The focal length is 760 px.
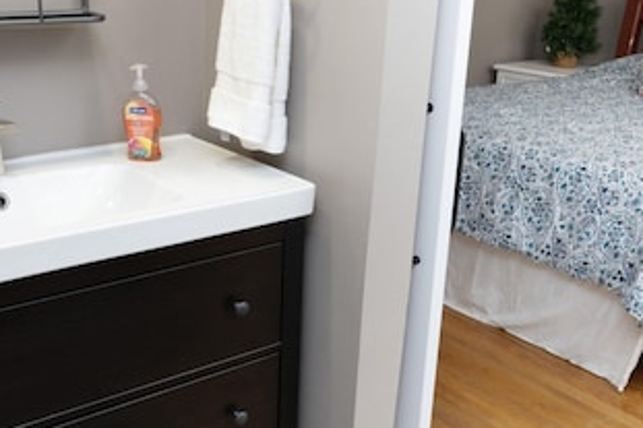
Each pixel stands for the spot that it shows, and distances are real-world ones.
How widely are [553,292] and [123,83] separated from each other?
170cm

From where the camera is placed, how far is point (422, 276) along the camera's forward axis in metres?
1.63

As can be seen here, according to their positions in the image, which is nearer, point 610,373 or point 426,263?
point 426,263

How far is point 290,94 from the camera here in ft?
5.05

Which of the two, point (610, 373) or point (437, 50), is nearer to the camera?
point (437, 50)

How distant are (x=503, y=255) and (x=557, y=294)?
242 mm

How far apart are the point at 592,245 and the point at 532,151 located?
39cm

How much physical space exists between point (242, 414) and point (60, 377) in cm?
43

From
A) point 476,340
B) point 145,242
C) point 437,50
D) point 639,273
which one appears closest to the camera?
point 145,242

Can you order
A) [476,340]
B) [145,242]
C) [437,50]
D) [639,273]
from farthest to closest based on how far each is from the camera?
[476,340] > [639,273] > [437,50] > [145,242]

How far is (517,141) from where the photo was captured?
2.76 meters

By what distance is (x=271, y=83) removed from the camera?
1452mm

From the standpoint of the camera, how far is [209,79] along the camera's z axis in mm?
1792

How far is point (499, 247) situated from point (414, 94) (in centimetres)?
148

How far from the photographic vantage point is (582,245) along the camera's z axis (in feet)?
8.26

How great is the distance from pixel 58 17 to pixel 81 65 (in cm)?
14

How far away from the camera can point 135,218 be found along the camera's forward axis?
124cm

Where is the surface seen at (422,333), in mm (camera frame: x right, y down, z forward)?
(216, 262, 1662)

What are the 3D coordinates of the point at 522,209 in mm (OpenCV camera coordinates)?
(679, -11, 2680)

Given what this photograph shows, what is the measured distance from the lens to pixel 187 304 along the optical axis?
1.38 meters

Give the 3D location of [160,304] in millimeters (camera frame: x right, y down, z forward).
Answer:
(-293, 165, 1341)

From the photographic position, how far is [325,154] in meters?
1.49

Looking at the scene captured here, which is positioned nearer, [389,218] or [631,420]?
[389,218]
